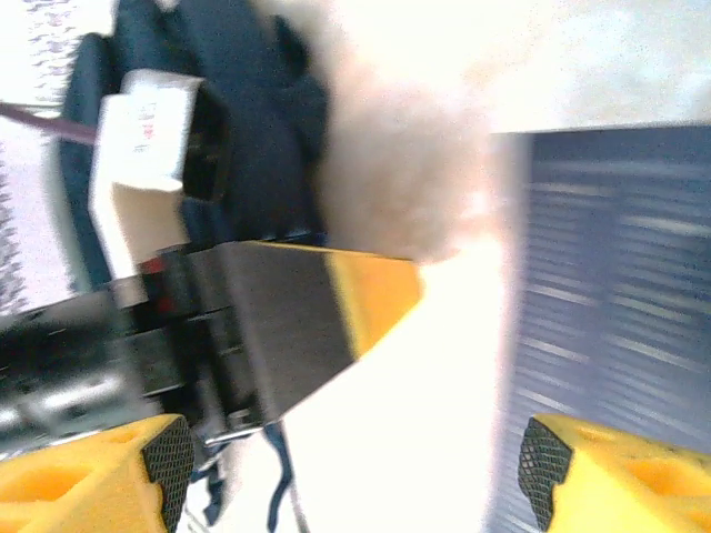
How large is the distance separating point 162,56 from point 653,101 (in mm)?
226

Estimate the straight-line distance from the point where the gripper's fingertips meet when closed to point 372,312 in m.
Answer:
0.054

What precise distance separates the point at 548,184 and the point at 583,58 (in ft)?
0.119

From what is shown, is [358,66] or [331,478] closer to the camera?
[358,66]

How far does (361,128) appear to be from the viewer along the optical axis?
8.14 inches

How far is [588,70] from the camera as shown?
122 mm

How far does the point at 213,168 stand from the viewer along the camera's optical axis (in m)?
0.187

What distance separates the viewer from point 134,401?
0.444ft

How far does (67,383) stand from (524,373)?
0.159m

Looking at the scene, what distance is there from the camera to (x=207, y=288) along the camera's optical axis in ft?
0.467

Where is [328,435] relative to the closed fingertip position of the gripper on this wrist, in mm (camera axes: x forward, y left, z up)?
(188, 18, -71)

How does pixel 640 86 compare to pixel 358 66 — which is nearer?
pixel 640 86

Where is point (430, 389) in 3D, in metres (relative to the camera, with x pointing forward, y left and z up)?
(0.195, -0.033, -0.053)

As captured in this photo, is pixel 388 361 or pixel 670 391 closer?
pixel 670 391

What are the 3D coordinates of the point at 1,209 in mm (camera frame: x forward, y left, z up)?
(722, 591, 104)

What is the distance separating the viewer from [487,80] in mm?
148

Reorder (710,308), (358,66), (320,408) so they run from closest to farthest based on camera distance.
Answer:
(710,308)
(358,66)
(320,408)

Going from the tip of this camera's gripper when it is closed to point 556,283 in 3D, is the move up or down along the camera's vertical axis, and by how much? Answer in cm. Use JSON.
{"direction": "up", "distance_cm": 3.1}

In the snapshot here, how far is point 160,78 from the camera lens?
15.8 centimetres

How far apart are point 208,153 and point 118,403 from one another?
100 mm

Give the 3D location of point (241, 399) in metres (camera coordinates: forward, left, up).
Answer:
(0.148, 0.039, -0.043)

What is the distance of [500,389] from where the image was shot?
16.4cm

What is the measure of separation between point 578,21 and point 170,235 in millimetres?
153

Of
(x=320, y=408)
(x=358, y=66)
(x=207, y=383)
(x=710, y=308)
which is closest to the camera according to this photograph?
(x=710, y=308)

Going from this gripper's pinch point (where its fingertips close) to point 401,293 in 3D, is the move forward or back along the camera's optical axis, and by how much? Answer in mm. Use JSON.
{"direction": "forward", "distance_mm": 59}

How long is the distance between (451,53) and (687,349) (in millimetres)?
121

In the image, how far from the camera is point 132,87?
15.7 cm
